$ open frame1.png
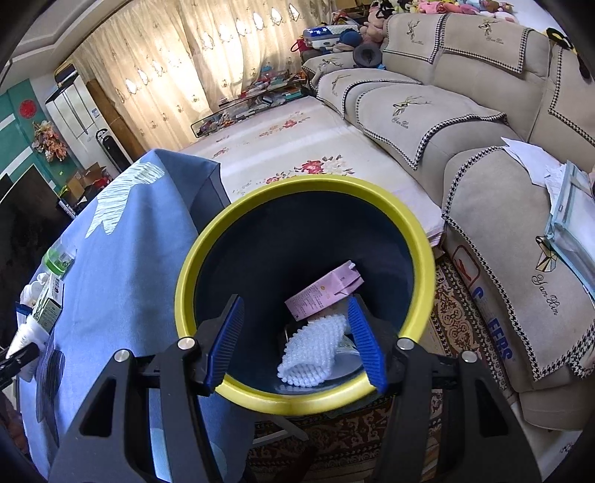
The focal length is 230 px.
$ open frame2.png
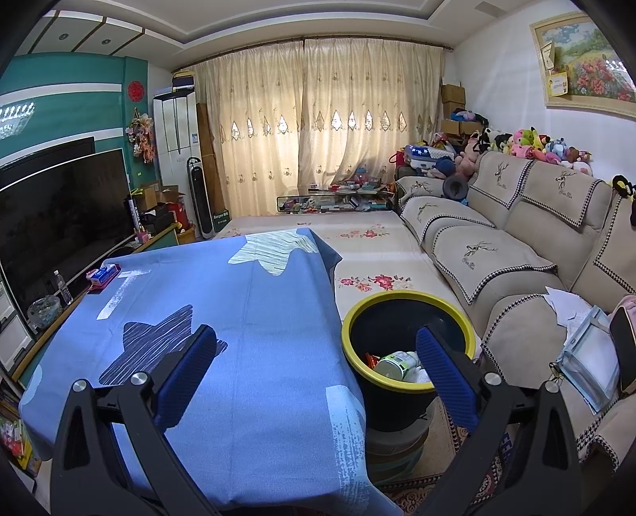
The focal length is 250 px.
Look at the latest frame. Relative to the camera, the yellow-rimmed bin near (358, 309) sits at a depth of 42.9 cm.
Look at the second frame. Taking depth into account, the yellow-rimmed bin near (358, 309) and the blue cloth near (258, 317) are 17.6 cm apart.
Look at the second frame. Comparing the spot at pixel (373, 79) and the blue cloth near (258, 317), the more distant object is the spot at pixel (373, 79).
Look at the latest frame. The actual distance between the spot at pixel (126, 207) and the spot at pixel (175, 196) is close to 59.7 cm.
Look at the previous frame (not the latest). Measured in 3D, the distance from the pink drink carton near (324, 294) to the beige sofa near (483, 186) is 51.7 cm.
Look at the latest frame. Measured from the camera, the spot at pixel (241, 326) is 34.5 cm away.
